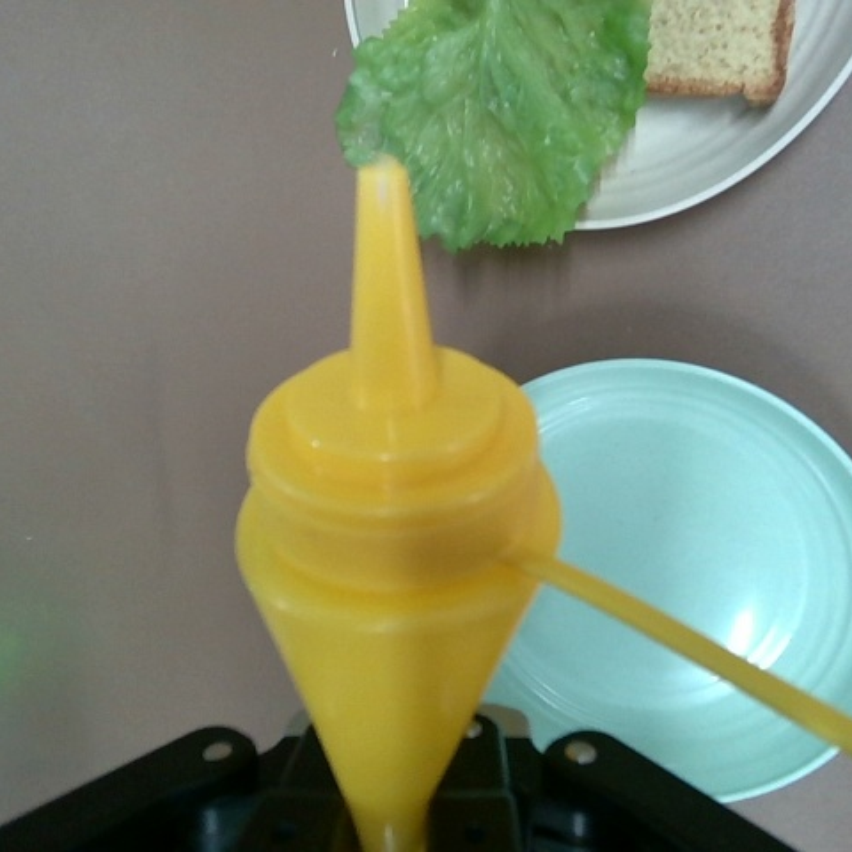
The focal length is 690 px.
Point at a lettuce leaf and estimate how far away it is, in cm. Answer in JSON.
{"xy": [503, 98], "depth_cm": 24.2}
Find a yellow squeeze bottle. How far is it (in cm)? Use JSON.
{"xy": [400, 496], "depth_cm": 8.7}
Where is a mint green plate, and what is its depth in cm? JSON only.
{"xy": [710, 501], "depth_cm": 28.7}
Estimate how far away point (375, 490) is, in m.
0.086
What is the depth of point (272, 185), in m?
0.329
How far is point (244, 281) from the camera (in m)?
0.347
